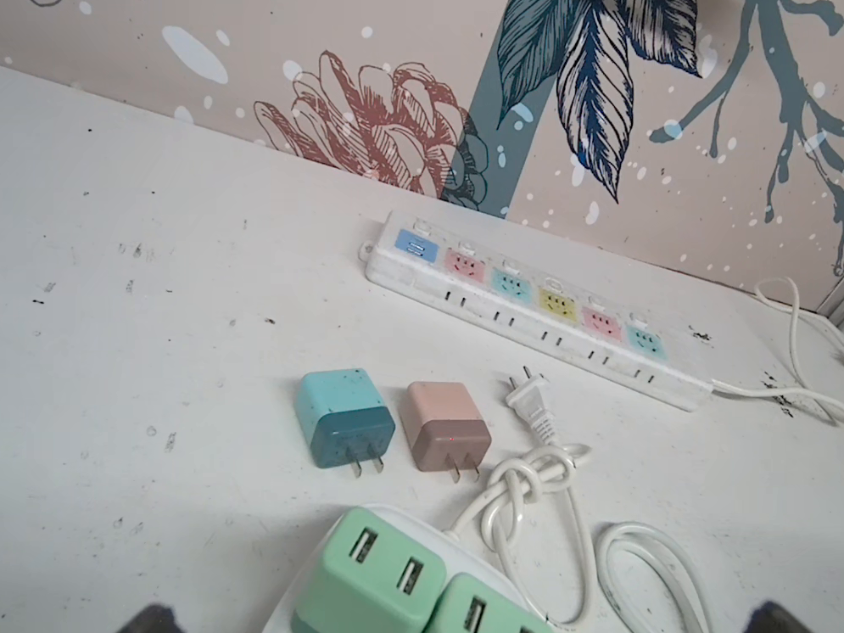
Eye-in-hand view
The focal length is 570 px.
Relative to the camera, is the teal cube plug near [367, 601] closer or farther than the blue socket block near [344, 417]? Closer.
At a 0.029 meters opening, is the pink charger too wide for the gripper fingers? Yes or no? Yes.
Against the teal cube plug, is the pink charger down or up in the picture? Up.
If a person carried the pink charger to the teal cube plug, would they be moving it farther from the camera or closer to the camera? Closer.
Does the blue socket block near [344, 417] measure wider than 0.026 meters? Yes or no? Yes.
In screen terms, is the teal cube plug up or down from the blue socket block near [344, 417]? Down.
